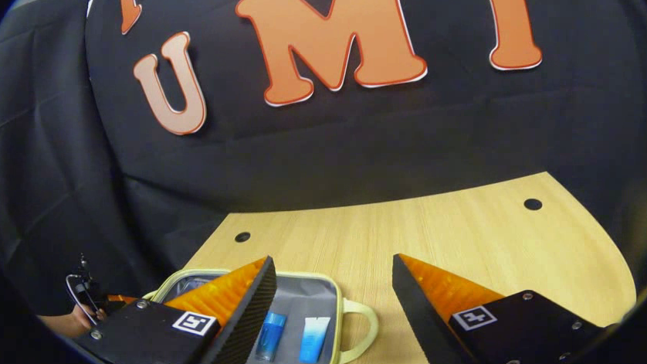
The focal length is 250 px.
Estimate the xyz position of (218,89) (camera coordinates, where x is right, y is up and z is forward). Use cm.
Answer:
(-25.4, 24.2, 51.1)

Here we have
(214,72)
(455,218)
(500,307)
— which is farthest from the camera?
(455,218)

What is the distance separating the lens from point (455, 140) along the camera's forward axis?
1.674 feet

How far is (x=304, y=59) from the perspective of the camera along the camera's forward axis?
0.437 meters

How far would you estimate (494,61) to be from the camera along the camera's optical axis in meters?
0.363

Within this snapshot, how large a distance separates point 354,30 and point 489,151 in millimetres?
450

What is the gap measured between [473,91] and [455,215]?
0.348m

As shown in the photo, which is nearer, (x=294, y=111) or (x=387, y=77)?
(x=387, y=77)

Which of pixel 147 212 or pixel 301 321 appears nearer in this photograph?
pixel 301 321

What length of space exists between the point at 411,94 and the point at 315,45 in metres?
0.227

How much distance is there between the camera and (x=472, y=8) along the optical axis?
0.979 ft

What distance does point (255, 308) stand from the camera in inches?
4.36

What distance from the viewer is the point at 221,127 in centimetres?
58.1

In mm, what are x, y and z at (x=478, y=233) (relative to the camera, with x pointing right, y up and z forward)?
(360, -150, 490)

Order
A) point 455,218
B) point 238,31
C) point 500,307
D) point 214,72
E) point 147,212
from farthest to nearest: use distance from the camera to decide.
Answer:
point 147,212
point 455,218
point 214,72
point 238,31
point 500,307

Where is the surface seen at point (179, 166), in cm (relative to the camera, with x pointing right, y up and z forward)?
(-45.5, 4.2, 68.7)

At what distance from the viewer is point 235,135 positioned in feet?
1.936

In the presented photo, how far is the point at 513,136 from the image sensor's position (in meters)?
0.469

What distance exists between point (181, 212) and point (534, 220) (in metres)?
1.108

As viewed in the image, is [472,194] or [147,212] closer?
[472,194]

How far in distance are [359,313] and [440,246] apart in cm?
24.7

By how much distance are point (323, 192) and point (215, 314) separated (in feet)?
1.946

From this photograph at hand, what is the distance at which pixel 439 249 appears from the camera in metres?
0.498
